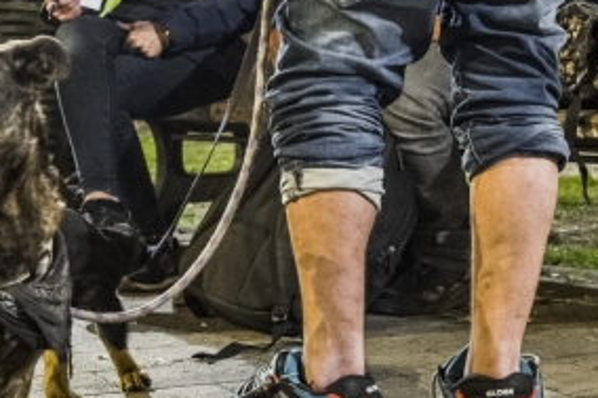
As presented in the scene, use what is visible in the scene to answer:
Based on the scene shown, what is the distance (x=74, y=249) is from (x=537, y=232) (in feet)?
4.67

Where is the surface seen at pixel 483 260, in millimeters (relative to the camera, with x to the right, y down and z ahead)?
(373, 123, 3595)

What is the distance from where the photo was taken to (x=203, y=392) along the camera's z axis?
4393mm

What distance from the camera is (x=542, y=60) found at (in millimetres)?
3626

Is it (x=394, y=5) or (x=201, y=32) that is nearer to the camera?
(x=394, y=5)

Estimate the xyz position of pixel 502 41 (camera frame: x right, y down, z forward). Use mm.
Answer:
(413, -321, 3601)

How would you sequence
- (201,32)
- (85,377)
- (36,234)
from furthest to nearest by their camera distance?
(201,32) → (85,377) → (36,234)

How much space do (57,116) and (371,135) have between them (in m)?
2.71

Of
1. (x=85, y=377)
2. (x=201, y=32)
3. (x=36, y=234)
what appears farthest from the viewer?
(x=201, y=32)

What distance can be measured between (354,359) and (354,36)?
651mm

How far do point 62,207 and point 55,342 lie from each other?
0.90 feet

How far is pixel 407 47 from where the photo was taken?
3609mm

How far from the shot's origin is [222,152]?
9.59 m

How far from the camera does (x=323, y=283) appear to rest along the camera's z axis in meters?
3.53

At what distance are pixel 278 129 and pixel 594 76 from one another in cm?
182

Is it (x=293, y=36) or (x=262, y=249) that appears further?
(x=262, y=249)

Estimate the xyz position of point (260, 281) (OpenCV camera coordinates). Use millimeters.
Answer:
(-105, 221, 4788)

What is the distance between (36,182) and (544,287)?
118 inches

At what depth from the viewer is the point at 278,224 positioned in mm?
4818

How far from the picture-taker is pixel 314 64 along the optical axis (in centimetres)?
351

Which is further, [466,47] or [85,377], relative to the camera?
[85,377]

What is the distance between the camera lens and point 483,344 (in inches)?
141

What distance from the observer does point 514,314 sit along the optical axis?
358 cm
